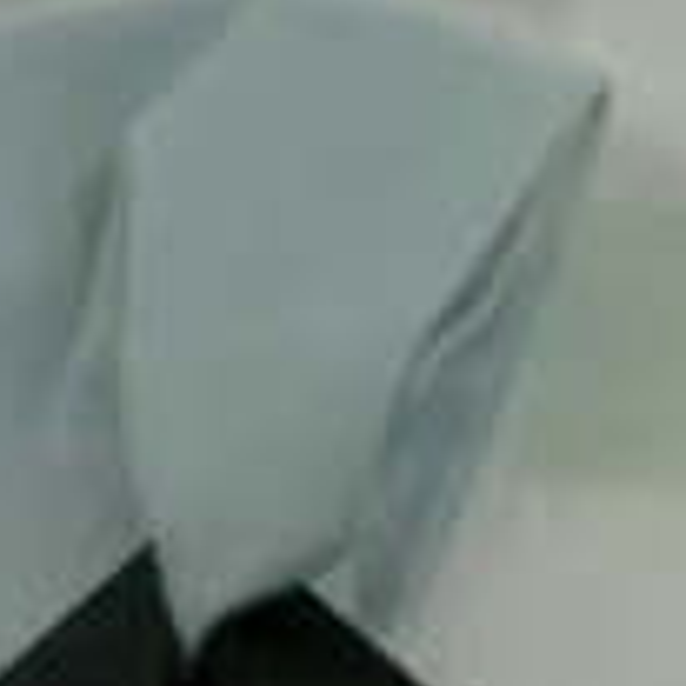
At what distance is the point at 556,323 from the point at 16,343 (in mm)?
73

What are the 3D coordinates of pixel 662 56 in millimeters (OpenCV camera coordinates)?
(40, -36, 196)

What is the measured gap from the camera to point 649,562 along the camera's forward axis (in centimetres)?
21.7

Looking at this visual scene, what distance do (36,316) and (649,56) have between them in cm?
8.8

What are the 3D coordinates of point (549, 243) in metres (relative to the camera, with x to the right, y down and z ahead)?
(0.027, -0.013, 0.204)

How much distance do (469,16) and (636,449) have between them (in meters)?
0.063

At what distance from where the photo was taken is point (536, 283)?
20.6cm

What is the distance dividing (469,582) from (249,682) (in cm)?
6.9

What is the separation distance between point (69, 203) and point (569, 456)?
0.076m

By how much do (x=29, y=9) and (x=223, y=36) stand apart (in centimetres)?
2.6

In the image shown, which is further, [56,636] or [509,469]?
[509,469]

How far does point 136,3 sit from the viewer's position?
0.200 metres

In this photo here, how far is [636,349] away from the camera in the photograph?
0.684ft

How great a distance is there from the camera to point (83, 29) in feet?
0.658

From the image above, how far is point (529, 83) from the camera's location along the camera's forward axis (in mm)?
198

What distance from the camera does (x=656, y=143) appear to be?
20.0cm

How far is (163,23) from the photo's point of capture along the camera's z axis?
0.656 ft

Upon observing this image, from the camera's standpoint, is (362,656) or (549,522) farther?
(549,522)

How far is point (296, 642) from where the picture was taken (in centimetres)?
15.9

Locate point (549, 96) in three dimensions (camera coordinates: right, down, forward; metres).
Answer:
(0.026, -0.032, 0.198)

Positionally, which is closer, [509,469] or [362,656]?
[362,656]
